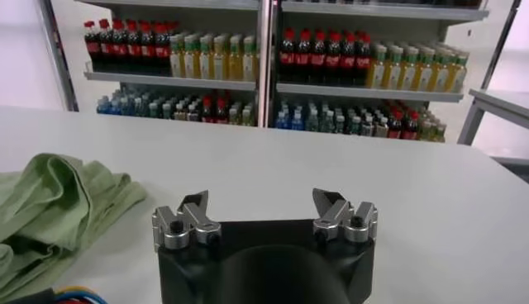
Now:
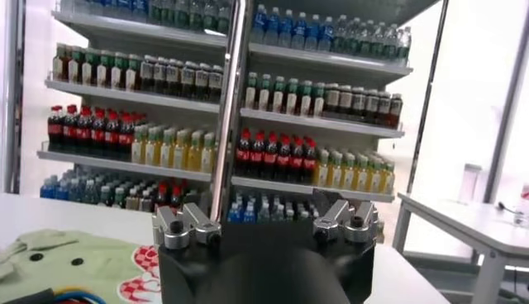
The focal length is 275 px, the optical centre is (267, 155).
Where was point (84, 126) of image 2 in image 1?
[120, 42]
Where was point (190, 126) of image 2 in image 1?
[227, 31]
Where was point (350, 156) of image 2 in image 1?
[412, 50]
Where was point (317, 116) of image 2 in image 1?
[373, 3]
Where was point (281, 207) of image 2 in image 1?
[330, 113]
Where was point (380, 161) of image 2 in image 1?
[450, 53]
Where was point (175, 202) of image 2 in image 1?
[221, 114]
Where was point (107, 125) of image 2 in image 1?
[142, 38]
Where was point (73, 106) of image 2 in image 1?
[105, 21]
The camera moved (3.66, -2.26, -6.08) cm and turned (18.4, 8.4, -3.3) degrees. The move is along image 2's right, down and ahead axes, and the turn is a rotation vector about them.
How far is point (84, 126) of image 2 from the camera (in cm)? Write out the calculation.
In image 1: (120, 42)
Lens distortion: small
With the camera's turn undone = (120, 42) rotated by (-18.4, -8.4, 3.3) degrees = (83, 121)
Disparity in y = 121 − 126 = -5 px, too small to triangulate
Estimated depth ≈ 139.1 cm
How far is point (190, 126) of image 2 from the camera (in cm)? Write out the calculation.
In image 1: (227, 31)
Lens distortion: small
With the camera's turn undone = (227, 31) rotated by (-18.4, -8.4, 3.3) degrees = (194, 122)
Disparity in x = 194 − 190 = 4 px, too small to triangulate
Estimated depth ≈ 170.7 cm
